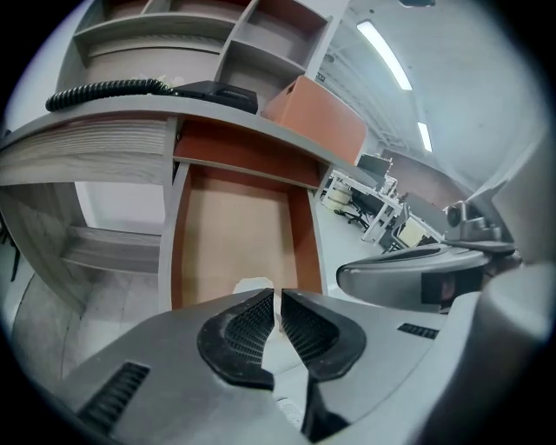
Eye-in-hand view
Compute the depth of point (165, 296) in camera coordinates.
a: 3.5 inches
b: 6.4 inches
a

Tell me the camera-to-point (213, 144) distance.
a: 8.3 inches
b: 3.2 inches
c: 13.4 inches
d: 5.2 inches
d

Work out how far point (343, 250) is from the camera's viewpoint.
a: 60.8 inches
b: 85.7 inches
a

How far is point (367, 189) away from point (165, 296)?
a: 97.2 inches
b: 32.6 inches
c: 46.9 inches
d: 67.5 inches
a

